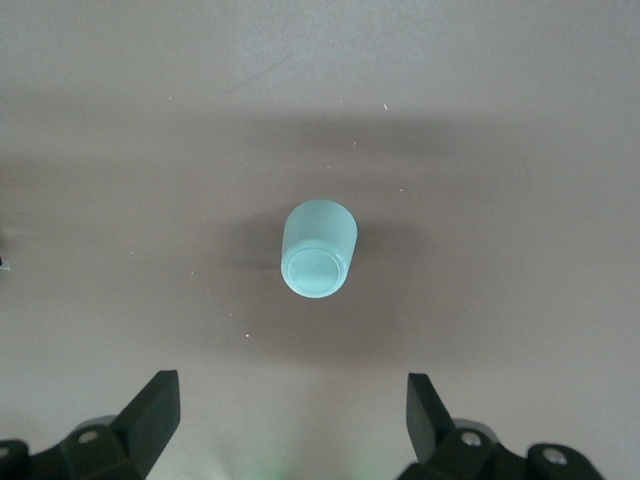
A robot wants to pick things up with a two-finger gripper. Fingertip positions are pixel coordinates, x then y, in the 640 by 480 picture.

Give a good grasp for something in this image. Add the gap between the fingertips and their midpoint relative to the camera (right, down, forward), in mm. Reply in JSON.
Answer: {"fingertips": [[272, 245], [359, 258]], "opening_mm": 79, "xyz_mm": [-6, 10, 347]}

